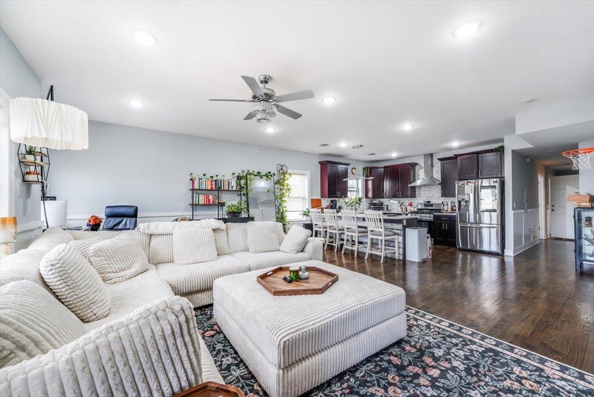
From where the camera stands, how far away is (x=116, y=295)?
6.66 ft

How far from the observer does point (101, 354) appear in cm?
62

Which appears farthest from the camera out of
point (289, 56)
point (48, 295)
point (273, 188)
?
point (273, 188)

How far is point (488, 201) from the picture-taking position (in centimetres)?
557

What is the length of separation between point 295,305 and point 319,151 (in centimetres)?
583

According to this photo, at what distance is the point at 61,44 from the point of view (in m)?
2.29

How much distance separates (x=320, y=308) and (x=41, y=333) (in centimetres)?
139

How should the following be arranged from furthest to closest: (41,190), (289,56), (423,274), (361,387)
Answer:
(423,274) > (41,190) > (289,56) > (361,387)

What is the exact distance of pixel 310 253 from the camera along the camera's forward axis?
3615mm

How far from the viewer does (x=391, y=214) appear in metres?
7.05

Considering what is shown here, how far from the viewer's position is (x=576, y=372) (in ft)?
5.68

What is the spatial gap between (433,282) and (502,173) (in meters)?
3.66

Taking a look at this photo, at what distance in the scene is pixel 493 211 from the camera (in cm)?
549

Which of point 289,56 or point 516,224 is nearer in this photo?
point 289,56

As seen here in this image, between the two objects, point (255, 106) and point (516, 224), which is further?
point (516, 224)

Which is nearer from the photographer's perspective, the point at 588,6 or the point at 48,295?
the point at 48,295

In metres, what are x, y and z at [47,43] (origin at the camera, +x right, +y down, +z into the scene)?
(-2.27, -1.40, 2.27)

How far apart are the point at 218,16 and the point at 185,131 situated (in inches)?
139

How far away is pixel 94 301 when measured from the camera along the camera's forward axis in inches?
62.7

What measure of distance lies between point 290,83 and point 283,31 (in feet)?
3.11

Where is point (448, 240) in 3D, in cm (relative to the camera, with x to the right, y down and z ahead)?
(388, 108, 641)

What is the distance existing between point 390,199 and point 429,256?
138 inches

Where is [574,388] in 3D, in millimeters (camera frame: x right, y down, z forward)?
(1770, 1210, 1595)
